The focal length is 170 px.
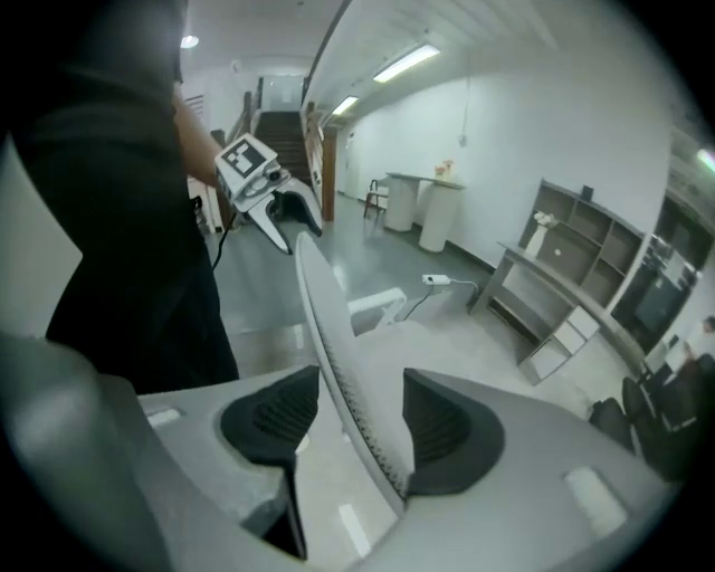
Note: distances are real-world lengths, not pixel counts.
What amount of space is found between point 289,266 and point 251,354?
760 mm

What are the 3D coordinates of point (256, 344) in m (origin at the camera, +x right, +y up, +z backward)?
(-0.584, -0.332, -0.847)

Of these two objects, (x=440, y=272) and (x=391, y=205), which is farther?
(x=391, y=205)

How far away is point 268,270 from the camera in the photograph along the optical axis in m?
1.264

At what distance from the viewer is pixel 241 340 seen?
0.798m

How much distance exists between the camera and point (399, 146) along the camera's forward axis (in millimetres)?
2336

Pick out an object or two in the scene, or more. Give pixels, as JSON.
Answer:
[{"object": "backrest", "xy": [331, 323]}]

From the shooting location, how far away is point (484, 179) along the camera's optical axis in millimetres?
1343

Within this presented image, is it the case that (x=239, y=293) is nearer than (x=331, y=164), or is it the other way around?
(x=239, y=293)

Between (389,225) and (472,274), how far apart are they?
1.308 m

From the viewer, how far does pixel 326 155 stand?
1.890 metres

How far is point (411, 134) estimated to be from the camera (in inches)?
79.26

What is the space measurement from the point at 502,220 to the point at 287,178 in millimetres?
1933

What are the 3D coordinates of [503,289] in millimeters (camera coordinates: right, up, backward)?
(1338, -31, -1272)

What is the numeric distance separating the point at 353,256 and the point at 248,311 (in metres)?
0.999

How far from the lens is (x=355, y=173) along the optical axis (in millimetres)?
3942

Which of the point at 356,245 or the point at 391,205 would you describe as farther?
the point at 391,205

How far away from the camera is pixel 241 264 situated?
1317mm
